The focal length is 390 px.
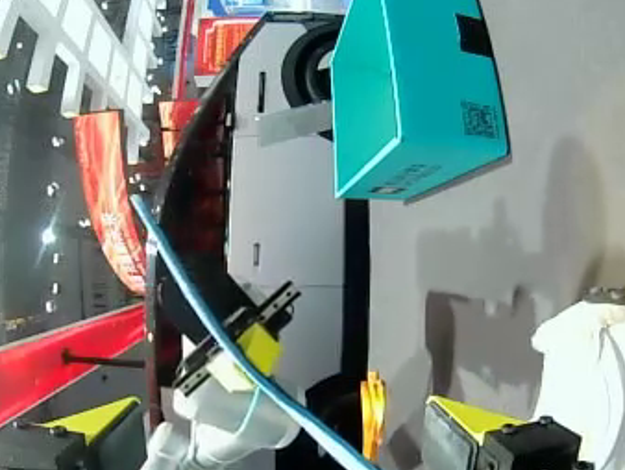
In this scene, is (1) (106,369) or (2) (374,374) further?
(1) (106,369)

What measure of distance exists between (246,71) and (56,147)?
563.7cm

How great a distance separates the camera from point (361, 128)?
2.504 ft

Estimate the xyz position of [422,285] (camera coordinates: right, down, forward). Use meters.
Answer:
(0.197, 0.088, 0.677)

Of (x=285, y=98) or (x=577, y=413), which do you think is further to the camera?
(x=285, y=98)

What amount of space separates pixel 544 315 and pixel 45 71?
308.56 inches

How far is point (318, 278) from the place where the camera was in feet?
8.882

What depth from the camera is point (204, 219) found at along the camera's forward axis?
2692 mm

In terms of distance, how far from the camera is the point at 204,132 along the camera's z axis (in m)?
2.680

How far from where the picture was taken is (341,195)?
0.708 metres

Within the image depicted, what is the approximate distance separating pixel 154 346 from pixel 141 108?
621.9 centimetres

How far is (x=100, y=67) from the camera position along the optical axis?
22.796 feet

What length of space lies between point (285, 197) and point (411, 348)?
2.082 meters

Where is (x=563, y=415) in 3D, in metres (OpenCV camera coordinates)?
(0.178, 0.120, 0.211)

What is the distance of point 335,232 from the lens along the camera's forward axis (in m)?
2.751

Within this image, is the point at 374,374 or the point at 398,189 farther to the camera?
the point at 374,374

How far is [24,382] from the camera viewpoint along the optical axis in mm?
4859
